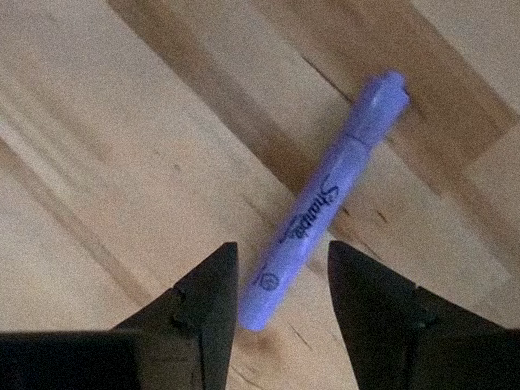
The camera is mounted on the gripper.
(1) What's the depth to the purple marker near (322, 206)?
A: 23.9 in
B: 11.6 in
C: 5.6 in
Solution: C
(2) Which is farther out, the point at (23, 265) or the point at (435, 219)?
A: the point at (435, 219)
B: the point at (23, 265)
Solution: B
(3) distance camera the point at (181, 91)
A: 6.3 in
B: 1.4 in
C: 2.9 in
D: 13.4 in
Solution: A
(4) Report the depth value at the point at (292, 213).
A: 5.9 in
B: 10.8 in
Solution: A
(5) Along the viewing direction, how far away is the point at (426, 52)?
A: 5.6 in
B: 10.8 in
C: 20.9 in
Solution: A
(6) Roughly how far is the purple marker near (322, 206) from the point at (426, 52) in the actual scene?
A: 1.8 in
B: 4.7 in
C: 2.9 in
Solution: C
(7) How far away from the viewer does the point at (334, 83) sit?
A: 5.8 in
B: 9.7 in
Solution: A
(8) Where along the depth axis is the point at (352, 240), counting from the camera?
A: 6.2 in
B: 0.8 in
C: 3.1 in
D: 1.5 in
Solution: A
